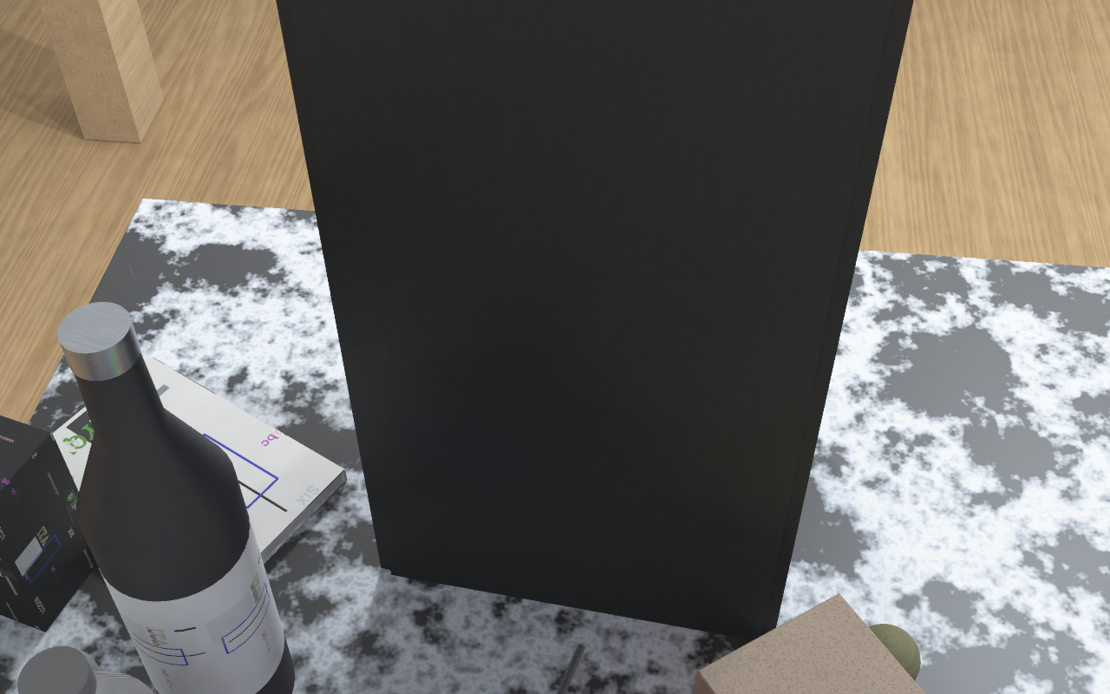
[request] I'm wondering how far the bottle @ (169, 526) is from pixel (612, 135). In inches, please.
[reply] 10.7
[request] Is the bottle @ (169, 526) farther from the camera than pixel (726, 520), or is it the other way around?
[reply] pixel (726, 520)
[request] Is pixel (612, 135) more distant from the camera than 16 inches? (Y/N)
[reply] Y
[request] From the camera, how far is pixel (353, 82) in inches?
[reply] 21.4
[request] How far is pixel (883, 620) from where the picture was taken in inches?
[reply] 31.2
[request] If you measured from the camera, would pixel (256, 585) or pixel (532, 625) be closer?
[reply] pixel (256, 585)
